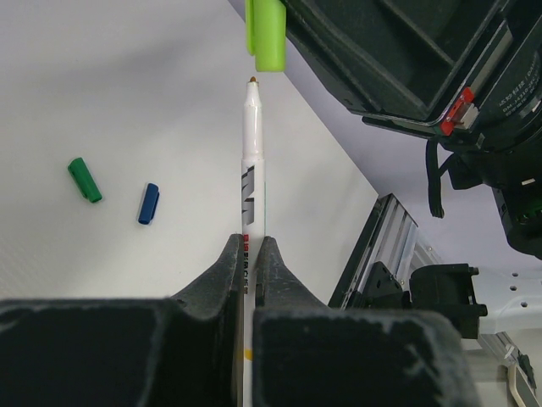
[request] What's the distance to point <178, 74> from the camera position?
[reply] roughly 43.0 cm
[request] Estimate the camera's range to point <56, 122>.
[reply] roughly 30.5 cm
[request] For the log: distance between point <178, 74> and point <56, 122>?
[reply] roughly 17.6 cm
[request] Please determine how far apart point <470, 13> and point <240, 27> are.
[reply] roughly 51.7 cm
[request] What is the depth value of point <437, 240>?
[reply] roughly 70.1 cm
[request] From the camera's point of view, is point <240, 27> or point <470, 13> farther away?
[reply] point <240, 27>
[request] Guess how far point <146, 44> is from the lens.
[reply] roughly 41.5 cm
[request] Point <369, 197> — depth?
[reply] roughly 62.4 cm
